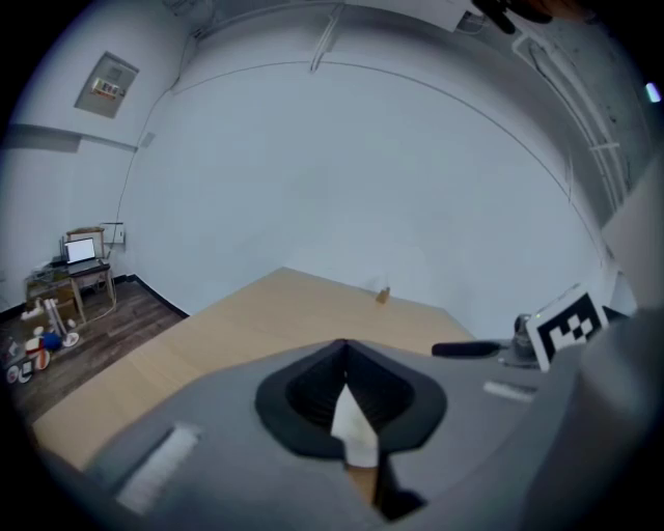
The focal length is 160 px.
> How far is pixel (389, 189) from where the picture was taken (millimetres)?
Estimated at 703 millimetres.
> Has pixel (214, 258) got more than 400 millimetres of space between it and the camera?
Yep.
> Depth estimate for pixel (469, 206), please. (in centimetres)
Close to 68.3 centimetres.
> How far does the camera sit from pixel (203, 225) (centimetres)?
Pixel (203, 225) sits about 78.0 centimetres away.
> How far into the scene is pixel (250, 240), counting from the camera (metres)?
I'd say 0.789 metres.
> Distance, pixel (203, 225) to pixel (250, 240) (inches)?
About 14.2 inches, straight-line.
